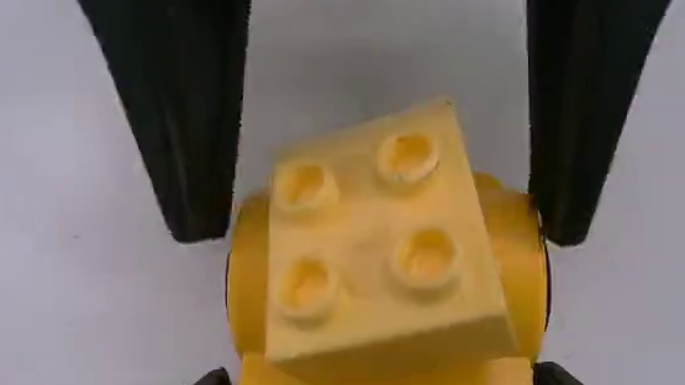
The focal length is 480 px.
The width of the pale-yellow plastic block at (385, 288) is 30 millimetres.
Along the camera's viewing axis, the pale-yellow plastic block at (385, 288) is 63 millimetres out.
